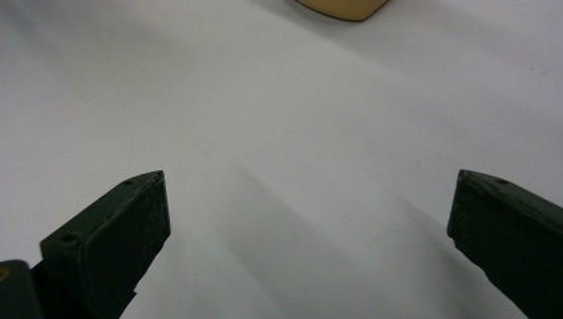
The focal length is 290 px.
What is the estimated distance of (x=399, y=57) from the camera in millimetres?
154

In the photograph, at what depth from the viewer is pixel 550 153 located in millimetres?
117

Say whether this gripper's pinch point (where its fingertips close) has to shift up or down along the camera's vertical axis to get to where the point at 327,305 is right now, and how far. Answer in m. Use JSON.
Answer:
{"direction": "down", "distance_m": 0.044}

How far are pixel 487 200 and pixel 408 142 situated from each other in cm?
6.2

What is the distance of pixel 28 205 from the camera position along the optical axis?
137 mm

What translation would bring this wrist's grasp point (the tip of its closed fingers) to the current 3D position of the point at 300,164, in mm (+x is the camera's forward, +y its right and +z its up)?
(17, 0, 4)

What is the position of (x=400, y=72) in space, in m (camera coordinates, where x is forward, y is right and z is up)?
(0.149, 0.062, 0.045)

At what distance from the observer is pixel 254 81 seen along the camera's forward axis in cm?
15.9

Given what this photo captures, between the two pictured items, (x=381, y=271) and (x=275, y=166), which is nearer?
(x=381, y=271)

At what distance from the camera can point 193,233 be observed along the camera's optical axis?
0.392 ft

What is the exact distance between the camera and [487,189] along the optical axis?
69 mm

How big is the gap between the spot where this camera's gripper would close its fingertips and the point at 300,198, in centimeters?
1.3

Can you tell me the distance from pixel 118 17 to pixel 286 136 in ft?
0.557

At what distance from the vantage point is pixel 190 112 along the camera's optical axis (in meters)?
0.154

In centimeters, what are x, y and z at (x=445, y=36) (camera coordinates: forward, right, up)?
(15.8, 9.0, 6.7)

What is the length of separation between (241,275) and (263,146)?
5.8 cm

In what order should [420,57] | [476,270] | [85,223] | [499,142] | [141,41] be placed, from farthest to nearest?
[141,41]
[420,57]
[499,142]
[476,270]
[85,223]

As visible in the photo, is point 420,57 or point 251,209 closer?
point 251,209

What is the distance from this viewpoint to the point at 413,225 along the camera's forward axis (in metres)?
0.110

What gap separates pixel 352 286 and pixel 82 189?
0.425ft

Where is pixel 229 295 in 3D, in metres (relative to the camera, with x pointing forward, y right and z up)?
(0.106, -0.019, -0.050)

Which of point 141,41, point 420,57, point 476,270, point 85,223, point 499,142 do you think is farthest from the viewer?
point 141,41

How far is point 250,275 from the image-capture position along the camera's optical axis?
10.8 centimetres

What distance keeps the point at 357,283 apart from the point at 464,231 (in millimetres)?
41

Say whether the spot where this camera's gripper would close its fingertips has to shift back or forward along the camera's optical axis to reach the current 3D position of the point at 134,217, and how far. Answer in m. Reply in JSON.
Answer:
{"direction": "back", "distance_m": 0.041}

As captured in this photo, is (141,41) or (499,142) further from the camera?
(141,41)

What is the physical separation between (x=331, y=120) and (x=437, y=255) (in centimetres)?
7.2
